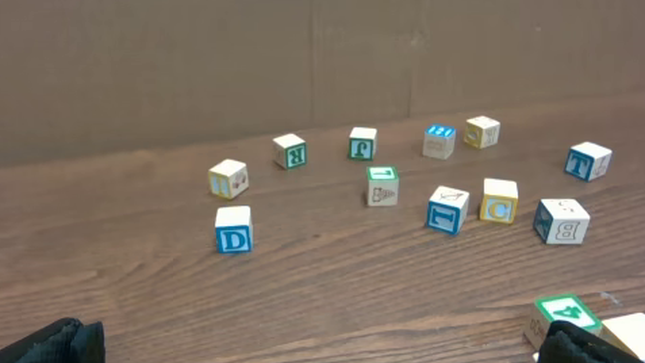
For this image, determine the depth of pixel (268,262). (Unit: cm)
37.8
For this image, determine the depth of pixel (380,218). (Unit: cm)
43.4
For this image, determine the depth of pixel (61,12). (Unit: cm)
51.1
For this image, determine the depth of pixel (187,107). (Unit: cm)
59.4
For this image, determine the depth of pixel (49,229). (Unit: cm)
42.9
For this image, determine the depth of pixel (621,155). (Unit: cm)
54.5
